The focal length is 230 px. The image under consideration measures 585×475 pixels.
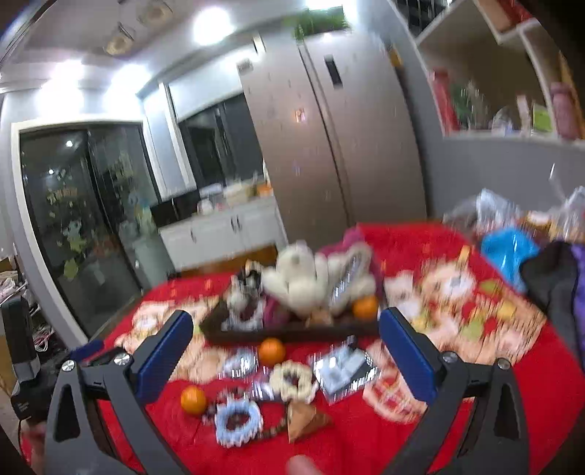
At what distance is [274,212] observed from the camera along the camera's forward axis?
1.79 metres

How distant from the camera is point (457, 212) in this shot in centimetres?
54.0

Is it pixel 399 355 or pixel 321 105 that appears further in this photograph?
pixel 321 105

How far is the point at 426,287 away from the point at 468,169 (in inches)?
30.24

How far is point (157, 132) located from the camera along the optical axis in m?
2.00

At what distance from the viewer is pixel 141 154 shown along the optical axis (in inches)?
79.17

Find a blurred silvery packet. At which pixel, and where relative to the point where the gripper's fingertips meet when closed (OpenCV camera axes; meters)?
(346, 369), offset (0.074, 0.121, 0.115)

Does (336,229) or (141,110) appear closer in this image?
(336,229)

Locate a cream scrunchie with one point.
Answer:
(293, 380)

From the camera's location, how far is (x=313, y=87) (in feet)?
3.39

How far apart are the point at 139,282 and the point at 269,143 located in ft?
5.55

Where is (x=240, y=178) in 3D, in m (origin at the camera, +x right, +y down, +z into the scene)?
(-0.474, -0.670, 2.201)

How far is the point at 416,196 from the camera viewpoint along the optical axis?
1164mm

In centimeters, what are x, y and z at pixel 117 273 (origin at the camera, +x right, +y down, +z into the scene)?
(-152.0, 26.3, 158.8)

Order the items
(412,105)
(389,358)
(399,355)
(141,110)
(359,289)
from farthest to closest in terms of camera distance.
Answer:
(141,110) > (412,105) > (359,289) > (389,358) > (399,355)

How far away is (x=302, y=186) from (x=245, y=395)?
3.846ft

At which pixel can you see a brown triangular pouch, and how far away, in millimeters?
[305, 420], 175 millimeters

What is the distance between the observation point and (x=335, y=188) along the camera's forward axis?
124.3 centimetres

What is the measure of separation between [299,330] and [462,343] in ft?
0.78

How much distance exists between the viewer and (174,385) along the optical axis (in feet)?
0.91
